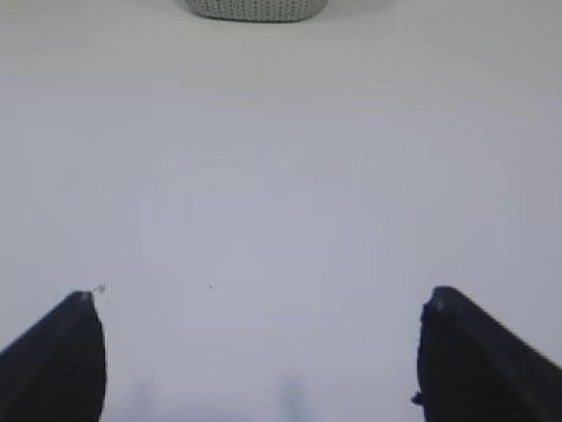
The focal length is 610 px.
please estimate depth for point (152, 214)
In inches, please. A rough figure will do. About 16 in from the camera.
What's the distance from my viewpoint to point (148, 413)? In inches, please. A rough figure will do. 13 in from the camera.
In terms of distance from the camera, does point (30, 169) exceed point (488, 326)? yes
